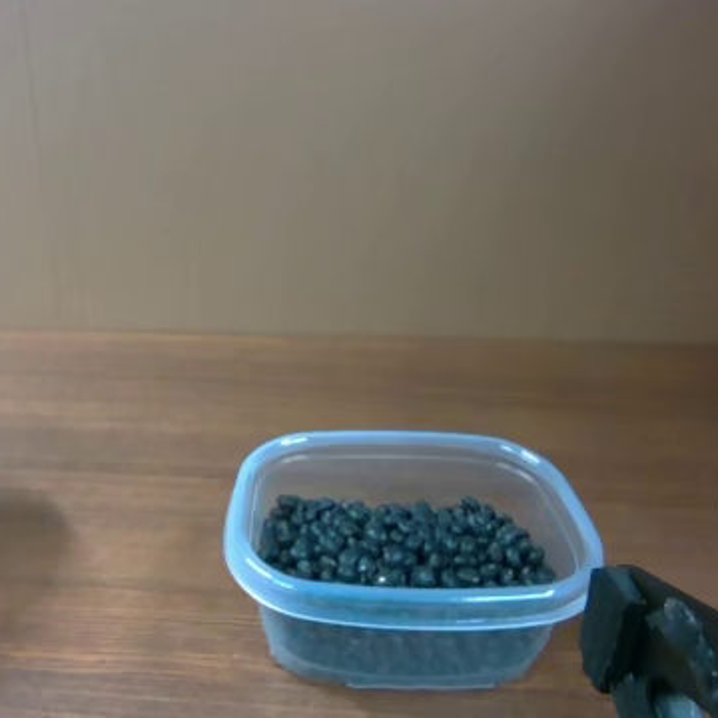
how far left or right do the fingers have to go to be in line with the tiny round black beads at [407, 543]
Right by 5.2 centimeters
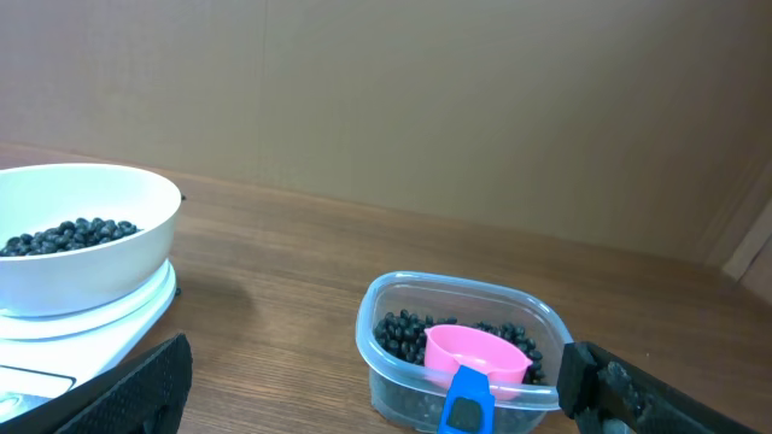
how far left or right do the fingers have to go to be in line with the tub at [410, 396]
Right by 1.8 centimeters
